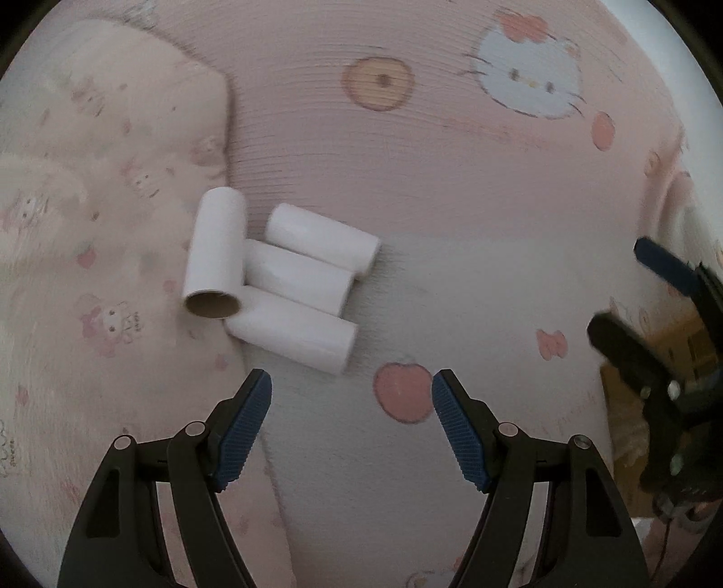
Between the pink Hello Kitty bedspread near (x=508, y=145) and the white paper roll near (x=307, y=335), the one that lies farther from the camera is the pink Hello Kitty bedspread.
The estimate for the length of the white paper roll near (x=307, y=335) is 3 inches.
